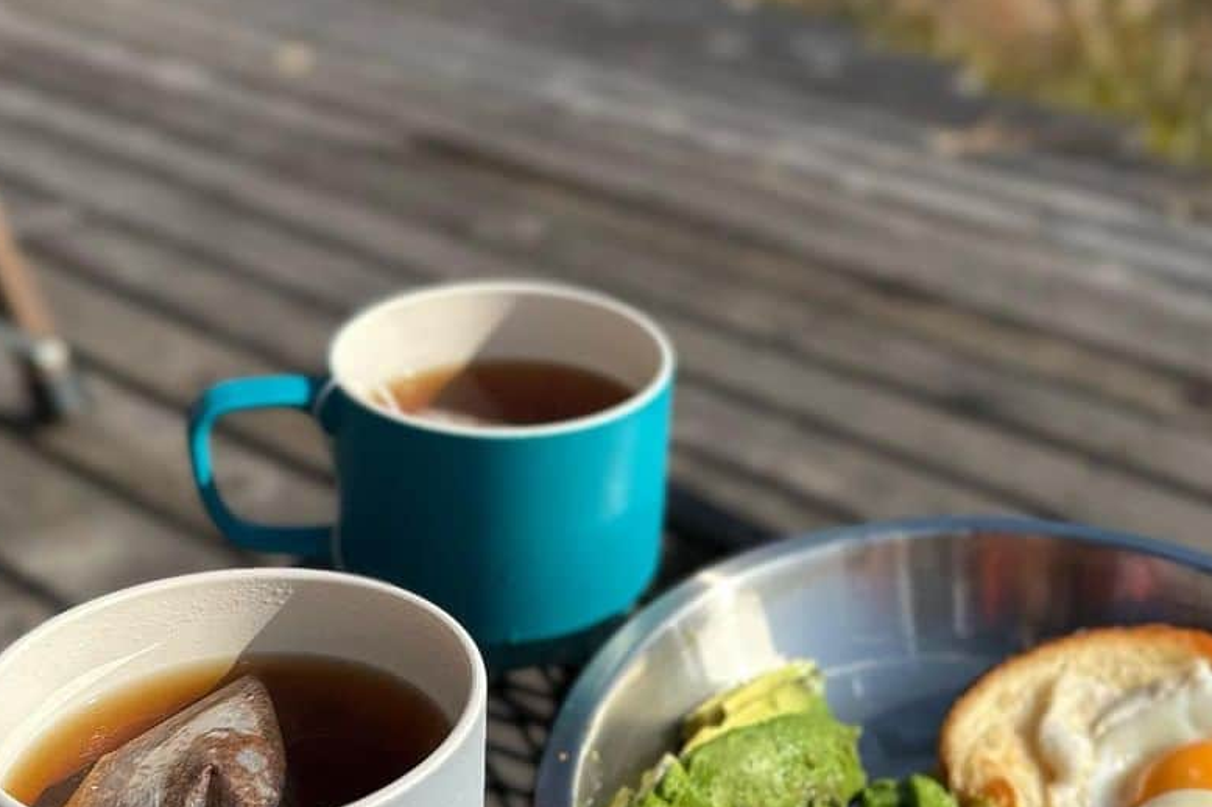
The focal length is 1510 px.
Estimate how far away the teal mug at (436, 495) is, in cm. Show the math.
Opposite edges: (189, 468), (669, 468)
True size ≈ 12.5 cm
Apparent size = 669 - 189 = 480 px
Distance from the camera = focal length · true size / apparent size = 1510 · 12.5 / 480 = 39.3 cm
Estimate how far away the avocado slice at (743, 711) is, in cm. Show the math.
Opposite edges: (682, 726), (823, 678)
True size ≈ 3.9 cm
Apparent size = √((823 - 682)² + (726 - 678)²) = 149 px
Distance from the camera = focal length · true size / apparent size = 1510 · 3.9 / 149 = 39.5 cm
